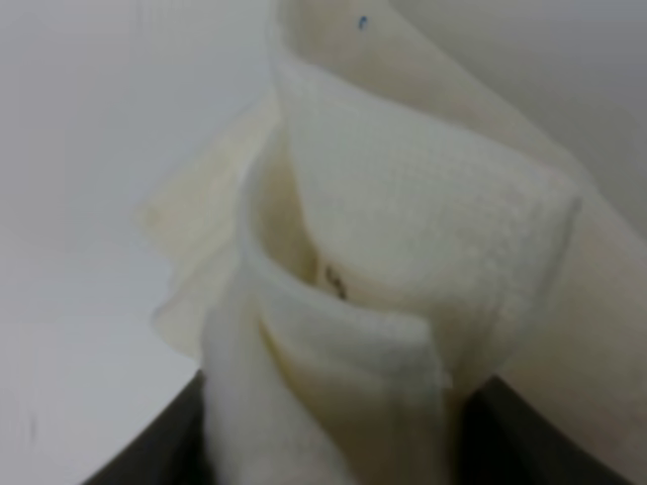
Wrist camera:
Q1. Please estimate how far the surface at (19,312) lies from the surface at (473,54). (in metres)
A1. Around 0.23 m

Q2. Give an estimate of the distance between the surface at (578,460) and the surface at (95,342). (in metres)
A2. Around 0.22 m

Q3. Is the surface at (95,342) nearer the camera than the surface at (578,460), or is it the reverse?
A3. The surface at (578,460)

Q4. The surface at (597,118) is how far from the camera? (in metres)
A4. Around 0.16 m

